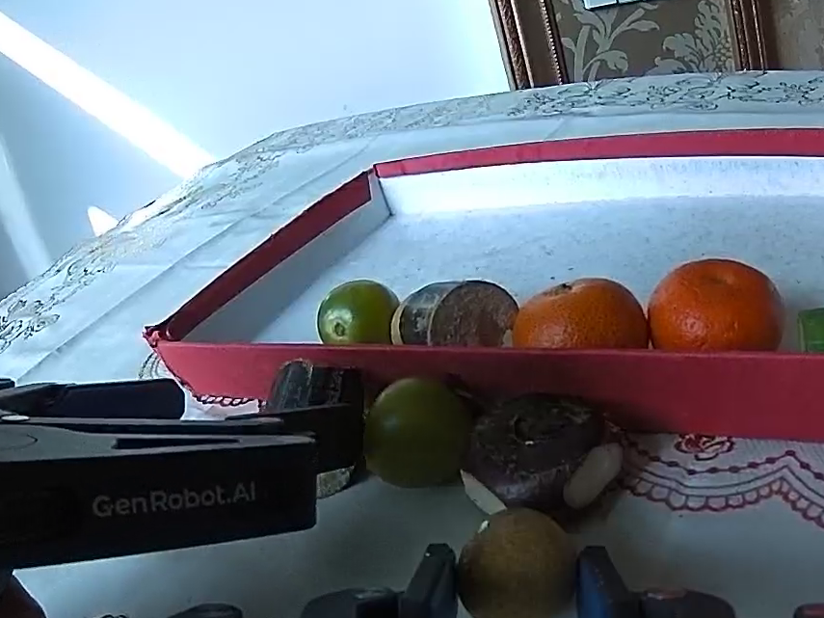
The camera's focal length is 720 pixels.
Q: Suppose the wrist-camera picture is spun 180 degrees. Of the small brown round fruit near x=517, y=569 or the green fruit near x=415, y=425, which ends up closer to the image's bottom?
A: the green fruit
Q: Using top-left origin pixel coordinates, which of the small brown round fruit near x=517, y=569 or the green fruit near x=415, y=425 has the minimum vertical coordinate?
A: the green fruit
